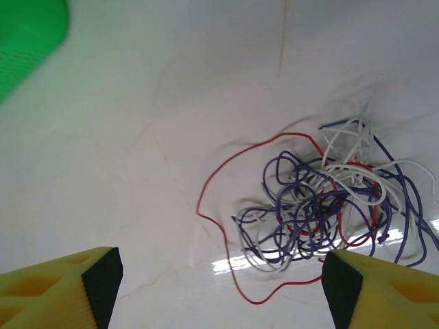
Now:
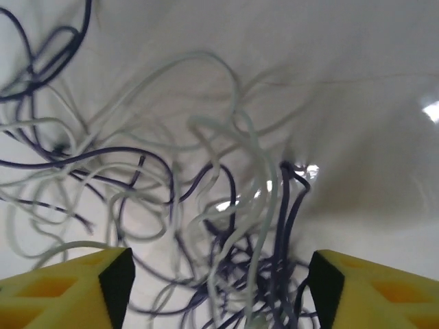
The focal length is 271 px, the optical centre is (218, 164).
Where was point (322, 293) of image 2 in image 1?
on the gripper
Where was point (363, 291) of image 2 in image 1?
on the gripper
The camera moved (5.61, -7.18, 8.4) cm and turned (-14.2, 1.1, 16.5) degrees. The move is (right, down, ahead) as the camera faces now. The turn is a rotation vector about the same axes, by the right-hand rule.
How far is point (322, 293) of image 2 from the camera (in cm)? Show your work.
In image 1: it moves with the camera, so can't triangulate
Estimated depth ≈ 8.8 cm
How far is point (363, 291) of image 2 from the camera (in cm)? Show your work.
In image 1: it moves with the camera, so can't triangulate
Estimated depth ≈ 6.4 cm
